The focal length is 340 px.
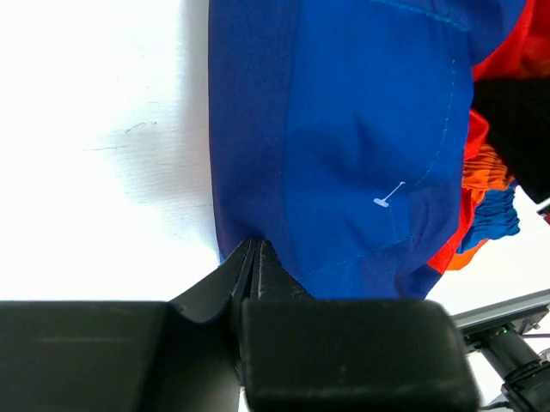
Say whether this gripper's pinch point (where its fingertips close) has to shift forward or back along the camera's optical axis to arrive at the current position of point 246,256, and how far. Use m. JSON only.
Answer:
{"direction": "back", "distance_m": 0.030}

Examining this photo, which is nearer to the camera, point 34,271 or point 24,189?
point 24,189

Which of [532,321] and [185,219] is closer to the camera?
[185,219]

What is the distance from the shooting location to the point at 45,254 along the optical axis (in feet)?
0.67

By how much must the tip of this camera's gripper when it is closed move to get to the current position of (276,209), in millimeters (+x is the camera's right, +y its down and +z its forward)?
(10, -16, 38)

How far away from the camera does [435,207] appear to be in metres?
0.21

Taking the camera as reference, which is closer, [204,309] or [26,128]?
[204,309]

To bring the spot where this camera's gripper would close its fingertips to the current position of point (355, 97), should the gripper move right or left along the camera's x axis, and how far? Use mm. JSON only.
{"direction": "right", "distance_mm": 51}

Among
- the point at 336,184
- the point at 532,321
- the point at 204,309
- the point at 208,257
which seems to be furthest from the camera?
the point at 532,321

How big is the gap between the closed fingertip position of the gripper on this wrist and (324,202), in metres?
0.07

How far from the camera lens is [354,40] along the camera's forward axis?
6.48 inches

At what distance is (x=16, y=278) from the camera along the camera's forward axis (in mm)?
210

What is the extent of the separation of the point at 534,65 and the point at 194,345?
0.23 metres

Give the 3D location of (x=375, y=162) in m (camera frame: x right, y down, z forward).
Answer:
(0.061, -0.027, 0.193)

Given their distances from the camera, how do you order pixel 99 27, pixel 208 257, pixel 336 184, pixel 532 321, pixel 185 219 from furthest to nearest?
1. pixel 532 321
2. pixel 208 257
3. pixel 185 219
4. pixel 336 184
5. pixel 99 27

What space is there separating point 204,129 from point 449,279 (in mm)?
338

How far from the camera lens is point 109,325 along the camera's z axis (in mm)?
33

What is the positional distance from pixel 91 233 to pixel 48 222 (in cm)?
2.4

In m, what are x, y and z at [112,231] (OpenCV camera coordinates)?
(-0.097, 0.014, 0.208)

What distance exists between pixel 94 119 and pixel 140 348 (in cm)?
16.1

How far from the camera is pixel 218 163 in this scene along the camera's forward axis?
17.5 centimetres

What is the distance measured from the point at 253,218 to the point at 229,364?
0.388 ft

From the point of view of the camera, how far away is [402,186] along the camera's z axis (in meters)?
0.20

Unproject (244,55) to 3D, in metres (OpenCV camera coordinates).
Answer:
(-0.011, -0.071, 0.154)

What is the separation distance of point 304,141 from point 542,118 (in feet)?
0.40

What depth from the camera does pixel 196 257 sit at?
244 mm

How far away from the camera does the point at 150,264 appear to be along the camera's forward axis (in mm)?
235
